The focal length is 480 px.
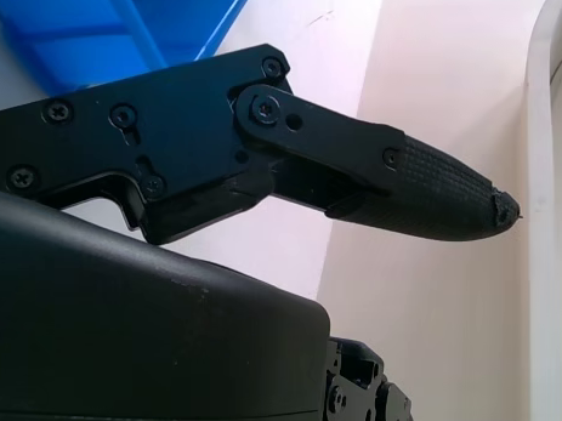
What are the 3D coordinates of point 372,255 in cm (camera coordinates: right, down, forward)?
(13.1, 6.4, 68.6)

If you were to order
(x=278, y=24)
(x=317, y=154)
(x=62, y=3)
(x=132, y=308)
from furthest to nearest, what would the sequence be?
(x=278, y=24)
(x=62, y=3)
(x=317, y=154)
(x=132, y=308)

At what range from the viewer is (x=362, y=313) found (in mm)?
665

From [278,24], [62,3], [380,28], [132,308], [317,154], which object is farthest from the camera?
[380,28]

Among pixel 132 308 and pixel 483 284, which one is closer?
pixel 132 308

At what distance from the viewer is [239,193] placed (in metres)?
0.088

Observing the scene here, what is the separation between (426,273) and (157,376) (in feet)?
2.089

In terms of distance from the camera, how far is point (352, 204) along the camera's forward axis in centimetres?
9.7

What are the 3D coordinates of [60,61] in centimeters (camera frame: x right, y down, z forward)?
(-9.7, -6.5, 20.8)

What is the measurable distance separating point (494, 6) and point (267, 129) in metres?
0.843

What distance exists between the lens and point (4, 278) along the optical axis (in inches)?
2.15

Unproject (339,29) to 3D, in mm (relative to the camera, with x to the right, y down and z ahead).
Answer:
(73, -226, 583)

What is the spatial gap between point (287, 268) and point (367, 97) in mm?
381

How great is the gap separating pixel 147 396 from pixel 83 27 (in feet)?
0.544

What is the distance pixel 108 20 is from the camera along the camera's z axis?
17.6 centimetres

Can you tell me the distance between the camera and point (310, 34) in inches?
19.77

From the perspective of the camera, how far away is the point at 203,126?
0.085 m

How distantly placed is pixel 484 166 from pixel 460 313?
21.9 cm

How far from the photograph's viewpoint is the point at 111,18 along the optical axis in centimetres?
17.5

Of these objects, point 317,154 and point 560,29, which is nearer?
point 317,154

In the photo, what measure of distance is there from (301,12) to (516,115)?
409mm

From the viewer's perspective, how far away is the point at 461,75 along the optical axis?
0.746m

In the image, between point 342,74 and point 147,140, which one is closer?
point 147,140
